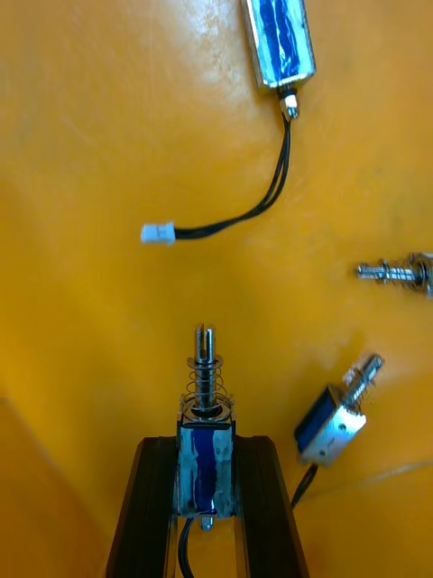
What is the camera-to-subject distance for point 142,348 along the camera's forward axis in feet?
0.485

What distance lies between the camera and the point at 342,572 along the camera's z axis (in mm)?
143

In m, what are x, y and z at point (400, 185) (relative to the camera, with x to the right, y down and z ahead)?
(0.069, -0.034, 0.126)

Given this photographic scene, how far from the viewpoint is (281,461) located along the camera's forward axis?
16.5 cm

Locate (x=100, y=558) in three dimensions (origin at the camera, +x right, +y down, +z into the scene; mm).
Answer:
(-54, 139, 175)

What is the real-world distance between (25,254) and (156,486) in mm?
98

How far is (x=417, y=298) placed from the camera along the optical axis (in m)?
0.139

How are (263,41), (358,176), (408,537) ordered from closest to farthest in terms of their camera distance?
1. (263,41)
2. (358,176)
3. (408,537)

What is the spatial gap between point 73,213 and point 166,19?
2.80 inches

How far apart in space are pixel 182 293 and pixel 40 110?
82mm

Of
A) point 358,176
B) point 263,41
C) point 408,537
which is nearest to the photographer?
point 263,41

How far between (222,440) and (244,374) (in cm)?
5.6

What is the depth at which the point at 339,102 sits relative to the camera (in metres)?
0.118

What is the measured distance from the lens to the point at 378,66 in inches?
4.50

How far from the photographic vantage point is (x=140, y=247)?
134mm

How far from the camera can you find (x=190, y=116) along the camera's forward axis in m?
0.119

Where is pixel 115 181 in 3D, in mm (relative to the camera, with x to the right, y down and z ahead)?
(-33, -35, 127)

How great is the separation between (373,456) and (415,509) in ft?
0.081

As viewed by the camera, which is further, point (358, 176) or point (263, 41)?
point (358, 176)

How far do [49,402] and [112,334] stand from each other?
1.82 inches

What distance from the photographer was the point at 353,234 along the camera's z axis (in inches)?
5.17

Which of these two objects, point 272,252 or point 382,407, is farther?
point 382,407

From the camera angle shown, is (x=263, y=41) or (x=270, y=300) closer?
(x=263, y=41)
